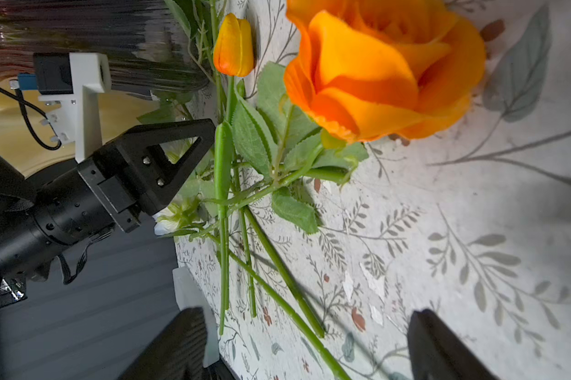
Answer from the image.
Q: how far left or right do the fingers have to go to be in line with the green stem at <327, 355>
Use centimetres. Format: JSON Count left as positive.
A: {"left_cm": -1.1}
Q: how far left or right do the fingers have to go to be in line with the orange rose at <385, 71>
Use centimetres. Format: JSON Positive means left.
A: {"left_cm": -2.1}
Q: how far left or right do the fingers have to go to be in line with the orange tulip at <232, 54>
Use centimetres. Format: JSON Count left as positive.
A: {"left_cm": 6.3}
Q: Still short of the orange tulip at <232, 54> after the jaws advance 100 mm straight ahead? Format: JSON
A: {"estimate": true}
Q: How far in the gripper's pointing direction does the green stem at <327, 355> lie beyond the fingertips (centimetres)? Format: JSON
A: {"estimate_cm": 6.6}
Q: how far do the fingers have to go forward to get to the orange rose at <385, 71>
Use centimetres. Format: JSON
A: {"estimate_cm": 2.9}
